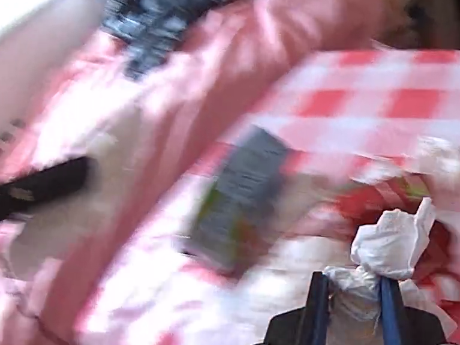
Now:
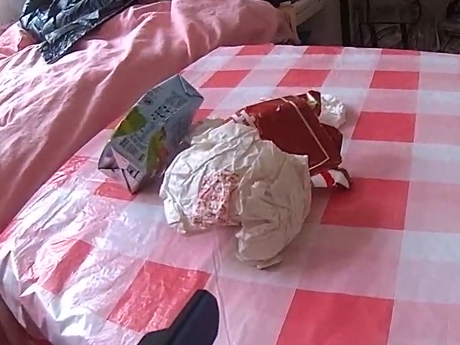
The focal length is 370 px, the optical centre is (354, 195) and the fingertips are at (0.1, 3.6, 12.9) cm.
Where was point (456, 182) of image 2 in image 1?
out of view
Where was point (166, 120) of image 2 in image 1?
[249, 190]
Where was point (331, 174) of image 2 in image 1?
[441, 285]
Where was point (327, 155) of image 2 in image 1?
[435, 260]
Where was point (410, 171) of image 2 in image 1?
out of view
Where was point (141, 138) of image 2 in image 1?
[221, 223]
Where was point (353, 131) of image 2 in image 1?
out of view
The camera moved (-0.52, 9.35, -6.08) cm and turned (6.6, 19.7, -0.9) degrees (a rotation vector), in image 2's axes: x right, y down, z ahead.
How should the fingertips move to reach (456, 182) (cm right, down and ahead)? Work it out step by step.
Same point in image 1: out of view, so can't triangulate
Estimated depth: about 27.0 cm
Right of the camera: about 7.6 cm
Down from the camera: about -1.0 cm
From the fingertips = (right, down, depth) - fingertips = (7.6, -1.0, 27.0) - (0.1, 3.6, 12.9) = (7.5, -4.6, 14.1) cm
Is that point where the fingertips would close? no
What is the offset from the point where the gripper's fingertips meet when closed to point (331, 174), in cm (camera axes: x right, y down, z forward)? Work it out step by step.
Same point in image 1: (441, 285)
Lens distortion: small
Without the rotation = (441, 285) rotated by (-6.6, -19.7, 0.9) degrees = (311, 330)
Disparity in y = 330 - 174 = 156 px
Pixels from centre = 330 - 195 = 135 px
Depth = (focal length * move down - pixels from centre * move ahead) / disparity = (370 * 9.35 - 135 * (-6.08)) / 156 = (3459.5 - (-820.8)) / 156 = 4280.3 / 156 = 27.4 cm
Right of the camera = (x - centre x) * depth / focal length = (331 - 354) * 27.4 / 370 = -1.7 cm
Down from the camera = (y - centre y) * depth / focal length = (174 - 195) * 27.4 / 370 = -1.6 cm
From the fingertips = (right, down, depth) - fingertips = (-1.7, -1.6, 27.4) - (0.1, 3.6, 12.9) = (-1.8, -5.2, 14.5) cm
Is that point where the fingertips would close? no
